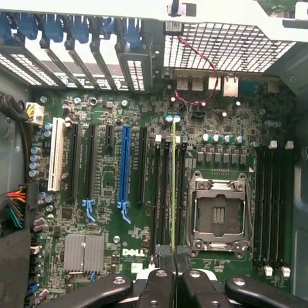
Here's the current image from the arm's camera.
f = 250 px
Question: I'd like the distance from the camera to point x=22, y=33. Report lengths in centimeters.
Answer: 20.4 centimeters

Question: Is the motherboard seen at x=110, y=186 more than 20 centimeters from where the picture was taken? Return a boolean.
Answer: True

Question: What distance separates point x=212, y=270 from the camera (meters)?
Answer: 0.299 meters

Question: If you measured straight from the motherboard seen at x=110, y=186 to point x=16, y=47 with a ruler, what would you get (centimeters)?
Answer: 17.1 centimeters

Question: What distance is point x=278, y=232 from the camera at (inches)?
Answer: 11.8 inches

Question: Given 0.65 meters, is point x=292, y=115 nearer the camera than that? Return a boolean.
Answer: True

